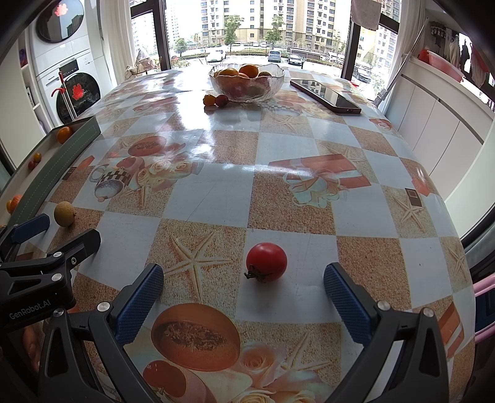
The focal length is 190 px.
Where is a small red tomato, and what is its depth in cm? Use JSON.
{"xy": [267, 259], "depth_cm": 9.7}
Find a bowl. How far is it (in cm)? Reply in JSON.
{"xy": [238, 88], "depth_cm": 22.9}
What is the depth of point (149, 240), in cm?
12.5
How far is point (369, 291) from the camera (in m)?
0.100
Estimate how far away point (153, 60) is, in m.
1.130
